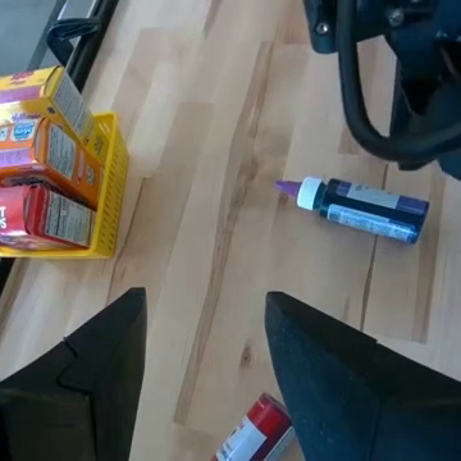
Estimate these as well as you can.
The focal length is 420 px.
To lose sight of the white cap located at (x=306, y=197) as quickly as possible by panning, which way should the camera go, left or right?
left
Suppose the robot picks up the purple-capped bottle located at (x=377, y=211), then the white cap located at (x=306, y=197). Which way does its hand move between the picks, right or left?
left
To tow the purple-capped bottle located at (x=377, y=211) further from the centre of the photo, which side of it should the rope be tied to, right or left?
right
